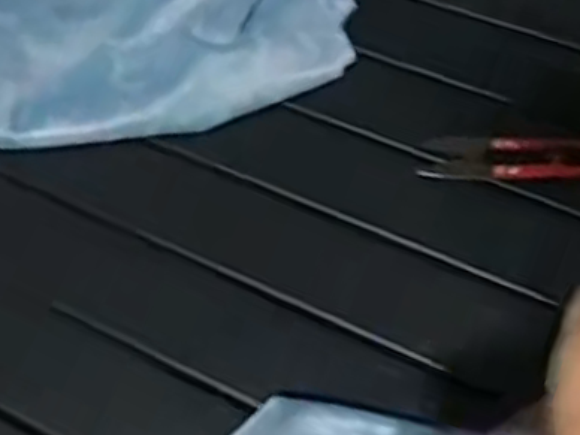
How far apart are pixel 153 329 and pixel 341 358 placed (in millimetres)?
97

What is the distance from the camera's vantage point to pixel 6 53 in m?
0.509

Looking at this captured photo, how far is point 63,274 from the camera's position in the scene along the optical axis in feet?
1.553

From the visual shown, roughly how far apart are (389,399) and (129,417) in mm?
126

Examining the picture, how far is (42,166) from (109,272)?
83 millimetres

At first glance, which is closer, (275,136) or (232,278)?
(232,278)

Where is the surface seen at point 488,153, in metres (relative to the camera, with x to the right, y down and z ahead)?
(0.110, -0.036, 0.503)

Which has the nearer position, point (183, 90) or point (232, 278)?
point (232, 278)

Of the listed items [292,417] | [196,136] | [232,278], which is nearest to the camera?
[292,417]

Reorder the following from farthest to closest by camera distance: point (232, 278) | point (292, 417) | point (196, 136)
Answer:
point (196, 136), point (232, 278), point (292, 417)

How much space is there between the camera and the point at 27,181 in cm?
50.1

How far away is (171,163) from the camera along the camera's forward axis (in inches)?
19.83

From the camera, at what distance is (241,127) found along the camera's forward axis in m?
0.513

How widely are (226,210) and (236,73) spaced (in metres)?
0.082

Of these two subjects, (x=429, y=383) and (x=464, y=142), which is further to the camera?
(x=464, y=142)

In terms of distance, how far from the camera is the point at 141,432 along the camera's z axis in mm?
424

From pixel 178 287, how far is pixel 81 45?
0.161m

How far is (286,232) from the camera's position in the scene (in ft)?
1.593

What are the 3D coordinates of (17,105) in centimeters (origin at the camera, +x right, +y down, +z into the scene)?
(-15.8, -6.5, 50.1)

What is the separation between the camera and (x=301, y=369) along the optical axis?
1.448 feet

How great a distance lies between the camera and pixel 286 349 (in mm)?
446

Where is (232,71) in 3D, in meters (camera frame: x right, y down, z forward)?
(-0.034, -0.086, 0.514)

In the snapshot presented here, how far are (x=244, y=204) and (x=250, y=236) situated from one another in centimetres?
2.1
